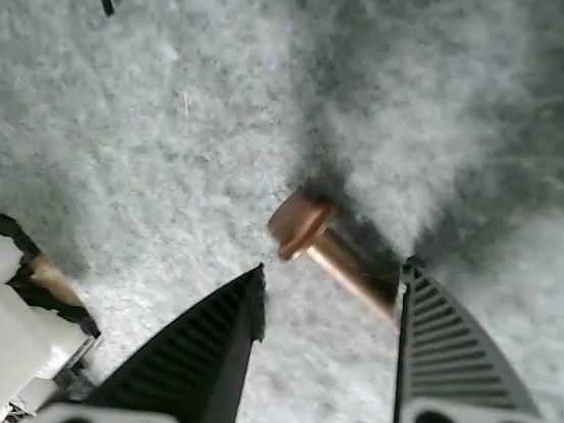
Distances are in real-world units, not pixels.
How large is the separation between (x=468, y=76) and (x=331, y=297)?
3.31 inches

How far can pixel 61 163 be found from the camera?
17.7 centimetres

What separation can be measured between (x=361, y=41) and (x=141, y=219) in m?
0.108

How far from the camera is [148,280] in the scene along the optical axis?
197 millimetres

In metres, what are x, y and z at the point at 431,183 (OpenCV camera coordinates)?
(0.039, -0.007, 0.121)

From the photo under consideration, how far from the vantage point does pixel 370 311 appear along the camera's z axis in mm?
155

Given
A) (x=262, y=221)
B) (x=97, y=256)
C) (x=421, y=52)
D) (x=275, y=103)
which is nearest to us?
(x=421, y=52)

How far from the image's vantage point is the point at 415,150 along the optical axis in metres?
0.118

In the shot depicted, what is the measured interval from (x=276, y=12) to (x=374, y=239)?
6.8 centimetres

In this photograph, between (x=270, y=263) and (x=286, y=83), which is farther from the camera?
(x=270, y=263)

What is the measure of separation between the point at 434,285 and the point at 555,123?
0.046 m

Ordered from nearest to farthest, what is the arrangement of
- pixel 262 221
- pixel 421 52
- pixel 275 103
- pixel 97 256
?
pixel 421 52 → pixel 275 103 → pixel 262 221 → pixel 97 256

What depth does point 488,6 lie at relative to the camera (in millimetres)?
95

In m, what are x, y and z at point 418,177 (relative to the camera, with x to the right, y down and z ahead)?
(0.036, -0.009, 0.122)

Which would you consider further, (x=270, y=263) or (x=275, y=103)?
(x=270, y=263)

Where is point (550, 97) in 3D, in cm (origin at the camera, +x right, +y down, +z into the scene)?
(5.8, -2.5, 10.0)

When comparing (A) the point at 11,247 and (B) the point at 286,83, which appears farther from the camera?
(A) the point at 11,247

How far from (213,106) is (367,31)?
0.050 metres

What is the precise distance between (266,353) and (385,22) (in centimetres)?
13.6

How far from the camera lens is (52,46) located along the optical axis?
0.147 m

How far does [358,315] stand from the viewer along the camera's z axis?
6.22 inches

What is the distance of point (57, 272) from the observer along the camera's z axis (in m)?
0.224

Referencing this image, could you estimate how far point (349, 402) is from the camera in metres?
0.185
